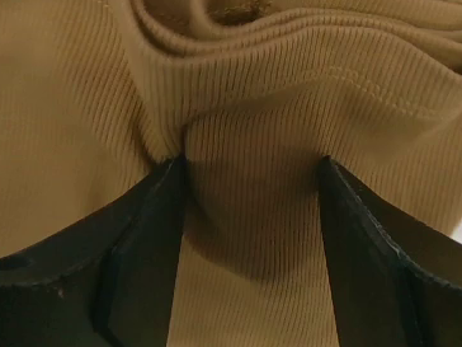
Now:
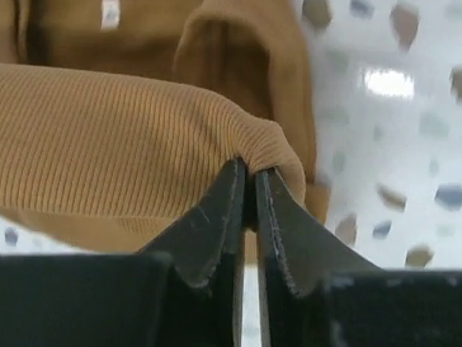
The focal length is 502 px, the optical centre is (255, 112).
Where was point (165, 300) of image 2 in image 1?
on the gripper
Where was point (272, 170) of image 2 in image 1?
on the gripper
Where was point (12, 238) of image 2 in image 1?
out of view
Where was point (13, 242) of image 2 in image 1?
out of view
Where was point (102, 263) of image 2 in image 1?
on the gripper
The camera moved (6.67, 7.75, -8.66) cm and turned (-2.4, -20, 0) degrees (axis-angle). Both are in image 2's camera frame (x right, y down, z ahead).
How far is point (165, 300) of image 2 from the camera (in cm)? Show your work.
Same point in image 1: it moves with the camera, so can't triangulate
Estimated depth ~ 3.4 cm
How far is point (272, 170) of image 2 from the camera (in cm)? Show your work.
Same point in image 1: it moves with the camera, so can't triangulate
Estimated depth ~ 13.4 cm
